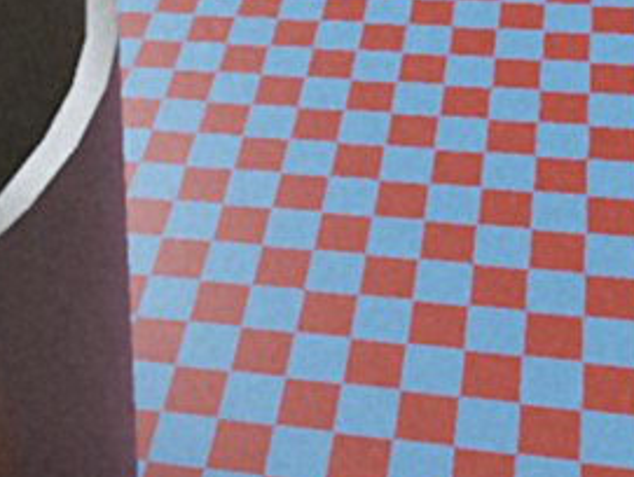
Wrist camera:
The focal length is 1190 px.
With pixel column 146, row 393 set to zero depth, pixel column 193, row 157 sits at 39 mm.
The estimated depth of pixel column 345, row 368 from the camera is 204 mm.
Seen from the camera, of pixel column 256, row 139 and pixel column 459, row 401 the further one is pixel column 256, row 139.
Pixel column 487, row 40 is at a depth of 261 mm.
